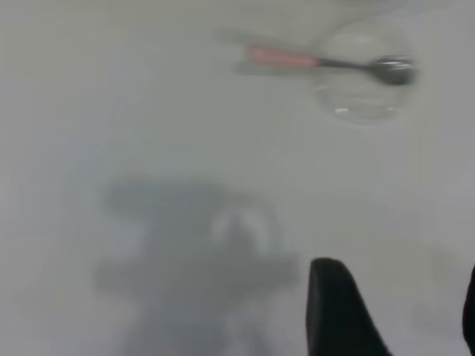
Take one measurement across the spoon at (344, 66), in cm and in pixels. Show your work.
Actual size ~ 14.3 cm
Endpoints: (247, 58), (415, 72)
Apparent size = sqrt((415 - 247)**2 + (72 - 58)**2) = 169 px
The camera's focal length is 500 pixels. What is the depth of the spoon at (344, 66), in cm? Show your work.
Distance = focal length * actual size / apparent size = 500 * 14.3 / 169 = 42.3 cm
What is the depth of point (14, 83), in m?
0.423
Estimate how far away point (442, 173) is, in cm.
42.6
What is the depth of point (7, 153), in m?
0.420
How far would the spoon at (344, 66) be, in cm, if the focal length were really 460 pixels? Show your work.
Distance = focal length * actual size / apparent size = 460 * 14.3 / 169 = 38.9 cm
